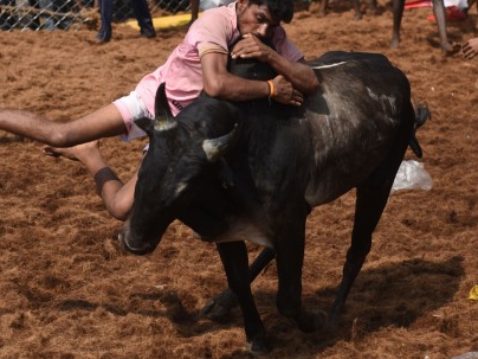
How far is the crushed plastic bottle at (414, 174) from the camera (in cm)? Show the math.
Opposite edges: (392, 184), (432, 184)
True size ≈ 30.7 cm
Size in pixels = 432 - 392 = 40 px
Focal length ≈ 1040 px
Depth = focal length * true size / size in pixels = 1040 * 30.7 / 40 = 798.2 cm
